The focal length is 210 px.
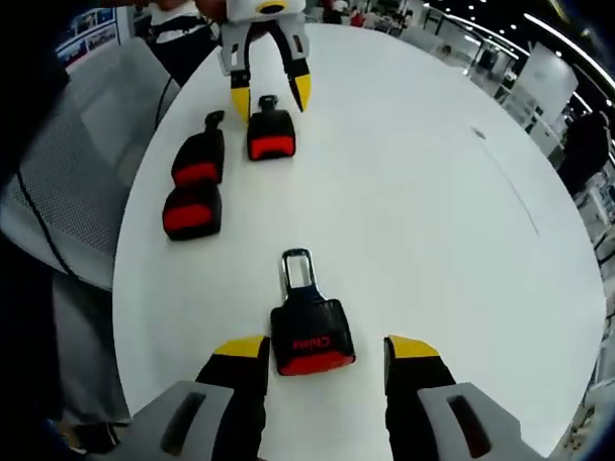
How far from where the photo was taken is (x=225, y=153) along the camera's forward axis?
0.762 feet

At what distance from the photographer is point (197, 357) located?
5.10 inches

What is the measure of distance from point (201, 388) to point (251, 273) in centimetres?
11.6

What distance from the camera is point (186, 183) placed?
0.608ft

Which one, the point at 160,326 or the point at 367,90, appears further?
the point at 367,90

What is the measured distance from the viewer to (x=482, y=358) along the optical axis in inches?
5.02

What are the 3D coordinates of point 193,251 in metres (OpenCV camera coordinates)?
(-0.102, 0.018, 0.172)

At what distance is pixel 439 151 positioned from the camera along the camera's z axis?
0.265 m

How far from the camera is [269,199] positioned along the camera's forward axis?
0.201 meters

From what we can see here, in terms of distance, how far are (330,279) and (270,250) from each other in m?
0.055

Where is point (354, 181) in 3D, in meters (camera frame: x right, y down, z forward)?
(0.049, -0.052, 0.218)

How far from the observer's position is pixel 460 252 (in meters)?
0.183

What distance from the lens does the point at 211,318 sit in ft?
0.479

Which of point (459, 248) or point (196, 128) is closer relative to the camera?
point (459, 248)

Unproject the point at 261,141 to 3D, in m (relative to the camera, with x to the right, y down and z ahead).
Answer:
(-0.048, -0.093, 0.206)

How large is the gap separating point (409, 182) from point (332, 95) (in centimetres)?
21.4

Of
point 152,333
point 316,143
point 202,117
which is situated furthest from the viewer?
point 202,117

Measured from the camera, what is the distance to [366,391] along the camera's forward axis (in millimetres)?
123

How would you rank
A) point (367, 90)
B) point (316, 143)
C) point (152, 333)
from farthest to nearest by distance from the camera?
point (367, 90) > point (316, 143) > point (152, 333)

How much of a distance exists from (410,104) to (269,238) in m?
0.376

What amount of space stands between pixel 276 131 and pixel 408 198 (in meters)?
0.157

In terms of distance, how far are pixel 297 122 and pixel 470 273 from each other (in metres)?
0.280

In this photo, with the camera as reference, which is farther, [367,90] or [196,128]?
[367,90]
